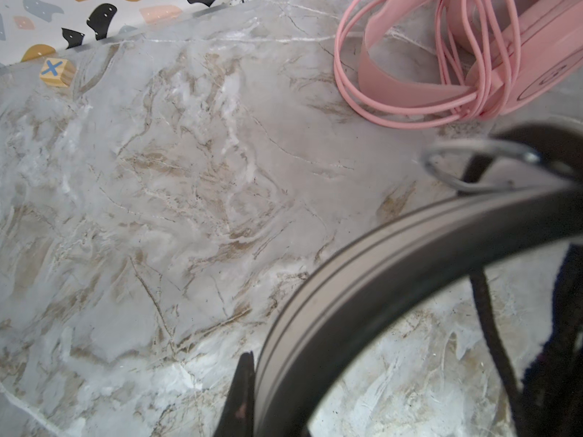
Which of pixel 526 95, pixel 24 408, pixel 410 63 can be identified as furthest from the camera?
pixel 410 63

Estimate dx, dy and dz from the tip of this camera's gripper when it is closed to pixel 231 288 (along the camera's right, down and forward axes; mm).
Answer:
(-50, 12, 148)

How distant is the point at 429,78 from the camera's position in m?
0.32

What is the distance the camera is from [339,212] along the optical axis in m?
0.27

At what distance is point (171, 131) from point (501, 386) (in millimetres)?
407

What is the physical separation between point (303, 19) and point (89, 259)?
0.38 metres

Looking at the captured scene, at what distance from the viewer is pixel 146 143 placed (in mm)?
282

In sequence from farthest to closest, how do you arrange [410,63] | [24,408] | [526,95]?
[410,63]
[526,95]
[24,408]

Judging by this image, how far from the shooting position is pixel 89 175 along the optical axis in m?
0.27

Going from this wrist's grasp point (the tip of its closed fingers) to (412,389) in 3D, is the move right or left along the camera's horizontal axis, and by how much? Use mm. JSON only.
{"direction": "right", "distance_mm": 116}

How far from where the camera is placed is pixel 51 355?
0.21 metres

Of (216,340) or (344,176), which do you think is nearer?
(216,340)

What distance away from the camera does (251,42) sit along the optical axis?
0.33 m

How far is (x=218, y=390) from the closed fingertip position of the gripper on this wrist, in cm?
16.4

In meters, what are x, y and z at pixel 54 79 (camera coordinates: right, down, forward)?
(-0.301, -0.166, 0.289)

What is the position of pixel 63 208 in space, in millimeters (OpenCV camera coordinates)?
(-262, -11, 256)

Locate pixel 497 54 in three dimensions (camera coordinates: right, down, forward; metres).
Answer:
(0.173, -0.130, 0.237)

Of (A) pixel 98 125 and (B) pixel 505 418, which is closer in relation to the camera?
(B) pixel 505 418

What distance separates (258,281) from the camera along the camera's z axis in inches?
9.54

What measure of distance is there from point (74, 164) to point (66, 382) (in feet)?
0.73

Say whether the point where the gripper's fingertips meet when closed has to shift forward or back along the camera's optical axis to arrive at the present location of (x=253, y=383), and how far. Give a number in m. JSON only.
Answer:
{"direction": "back", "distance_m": 0.017}

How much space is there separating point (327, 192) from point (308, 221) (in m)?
0.04

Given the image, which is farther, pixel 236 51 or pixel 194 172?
pixel 236 51

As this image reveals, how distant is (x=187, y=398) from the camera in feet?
0.69

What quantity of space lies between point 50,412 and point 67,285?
11.0 cm

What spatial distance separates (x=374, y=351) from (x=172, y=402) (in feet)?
0.63

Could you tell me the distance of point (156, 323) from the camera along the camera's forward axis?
227 millimetres
